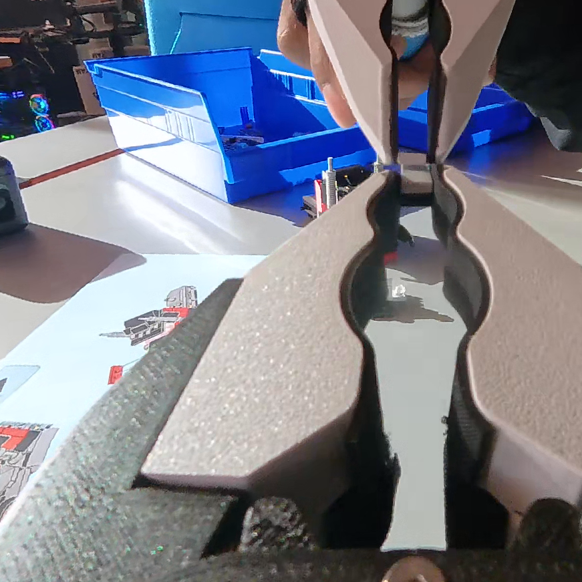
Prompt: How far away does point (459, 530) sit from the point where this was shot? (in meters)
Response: 0.196 m

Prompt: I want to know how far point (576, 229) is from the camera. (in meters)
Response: 0.397 m

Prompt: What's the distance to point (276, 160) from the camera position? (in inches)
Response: 19.4 in

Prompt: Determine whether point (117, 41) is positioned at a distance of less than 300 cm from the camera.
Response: nope

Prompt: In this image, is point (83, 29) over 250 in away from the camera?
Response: nope

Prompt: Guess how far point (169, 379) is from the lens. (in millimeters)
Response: 84 mm

